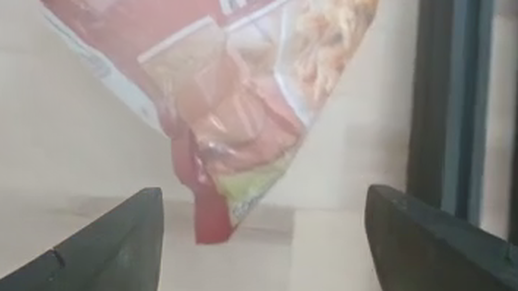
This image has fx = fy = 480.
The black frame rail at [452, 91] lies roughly 4 in from the fingertips.
